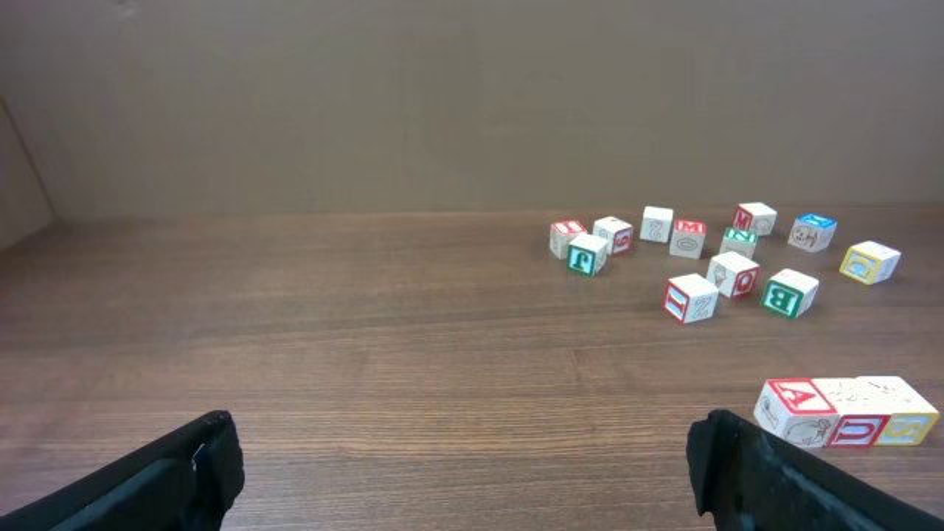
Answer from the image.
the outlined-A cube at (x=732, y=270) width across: 4.1 centimeters
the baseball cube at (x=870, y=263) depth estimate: 45.5 centimeters
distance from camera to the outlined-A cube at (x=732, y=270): 43.4 centimeters
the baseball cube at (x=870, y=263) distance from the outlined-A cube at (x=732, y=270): 14.9 centimeters
